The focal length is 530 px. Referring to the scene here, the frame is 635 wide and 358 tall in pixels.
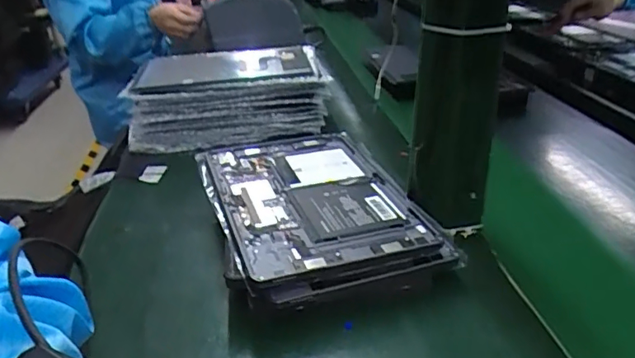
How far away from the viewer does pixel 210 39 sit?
1.192m

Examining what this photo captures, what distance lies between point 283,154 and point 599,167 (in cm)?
40.2

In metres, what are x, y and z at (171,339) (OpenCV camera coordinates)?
(-0.116, 0.127, 0.418)

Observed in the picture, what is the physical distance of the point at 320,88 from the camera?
2.497 ft

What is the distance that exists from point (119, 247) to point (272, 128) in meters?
0.311

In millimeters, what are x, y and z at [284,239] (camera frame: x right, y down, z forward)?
(-29, 53, 458)

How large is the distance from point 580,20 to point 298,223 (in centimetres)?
78.5

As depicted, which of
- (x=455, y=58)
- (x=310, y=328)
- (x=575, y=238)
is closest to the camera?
(x=310, y=328)

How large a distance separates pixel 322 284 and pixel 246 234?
0.088 meters

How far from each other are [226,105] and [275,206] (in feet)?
0.992

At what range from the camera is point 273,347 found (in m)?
0.412

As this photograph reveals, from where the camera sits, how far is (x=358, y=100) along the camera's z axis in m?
0.955

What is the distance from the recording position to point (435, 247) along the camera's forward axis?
17.51 inches

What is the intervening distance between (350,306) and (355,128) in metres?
0.434

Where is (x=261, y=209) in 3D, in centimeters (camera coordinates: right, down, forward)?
(-5.4, 3.0, 50.8)

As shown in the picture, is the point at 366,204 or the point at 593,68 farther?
the point at 593,68

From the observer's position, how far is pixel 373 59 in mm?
1075

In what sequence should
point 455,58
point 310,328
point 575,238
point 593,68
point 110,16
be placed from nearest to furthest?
point 310,328
point 575,238
point 455,58
point 593,68
point 110,16

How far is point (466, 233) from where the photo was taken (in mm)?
507

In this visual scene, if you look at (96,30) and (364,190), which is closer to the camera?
(364,190)

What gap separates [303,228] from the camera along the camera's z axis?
0.474m

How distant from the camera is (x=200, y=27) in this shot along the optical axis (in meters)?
1.222
